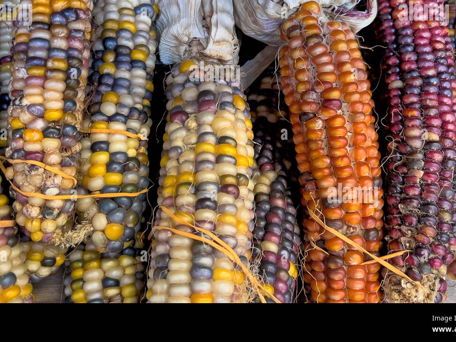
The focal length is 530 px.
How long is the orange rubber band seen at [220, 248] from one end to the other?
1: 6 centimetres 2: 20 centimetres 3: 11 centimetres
1

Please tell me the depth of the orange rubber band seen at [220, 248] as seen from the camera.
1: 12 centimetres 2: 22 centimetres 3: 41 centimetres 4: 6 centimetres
2

